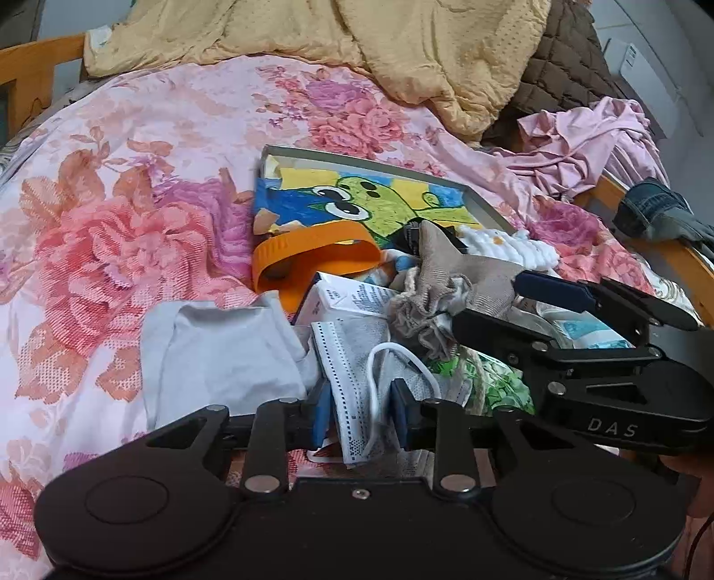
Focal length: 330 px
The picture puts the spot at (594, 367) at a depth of 10.6 cm.
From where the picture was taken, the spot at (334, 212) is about 38.9 cm away.
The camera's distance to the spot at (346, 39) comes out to 64.0 cm.
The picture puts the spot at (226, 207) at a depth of 28.7 cm.
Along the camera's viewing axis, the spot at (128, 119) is 25.1 cm out.
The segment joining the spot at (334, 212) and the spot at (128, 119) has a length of 27.4 cm.
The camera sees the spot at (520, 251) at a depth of 34.8 cm.
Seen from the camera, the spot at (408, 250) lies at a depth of 35.5 cm.
